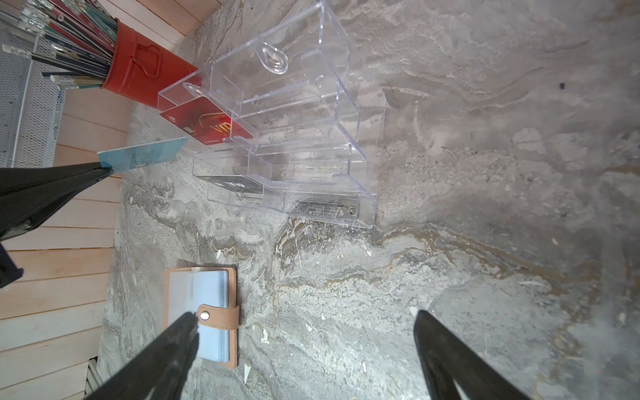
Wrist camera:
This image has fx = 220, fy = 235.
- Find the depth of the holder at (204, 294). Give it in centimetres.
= 29.4
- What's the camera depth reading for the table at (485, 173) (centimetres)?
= 14.5
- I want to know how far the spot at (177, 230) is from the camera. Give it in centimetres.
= 38.3
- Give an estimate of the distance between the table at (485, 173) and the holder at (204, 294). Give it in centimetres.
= 32.1
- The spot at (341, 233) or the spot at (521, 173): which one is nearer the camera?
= spot at (521, 173)
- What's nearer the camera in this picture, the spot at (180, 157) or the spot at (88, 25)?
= spot at (88, 25)
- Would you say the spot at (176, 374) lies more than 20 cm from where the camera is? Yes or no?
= No
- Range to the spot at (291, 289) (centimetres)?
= 22.7
